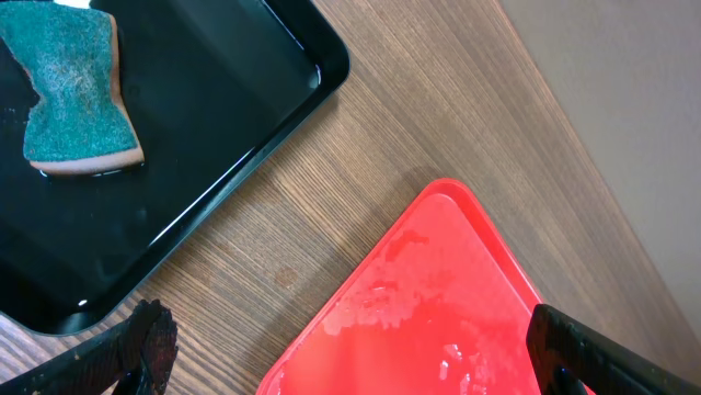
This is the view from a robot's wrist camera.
Does the red tray at 417,329 lie left or right of the jaws? Answer in a sentence.
In the photo, the red tray at 417,329 is found to the right of the gripper.
Check the distance from my fingertips to the green sponge. Reply in plain English.
Straight-line range from the fingertips to the green sponge: 229 mm.
Please estimate how far the red tray at 417,329 lies ahead of the gripper tips along its pointing axis. Answer in a sentence.
Projected onto the approach axis, the distance from the fingertips to the red tray at 417,329 comes to 184 mm.
distance left right from fingers to the black tray at 234,64? Answer in a sentence.
The side offset from the fingertips to the black tray at 234,64 works out to 91 mm to the left.
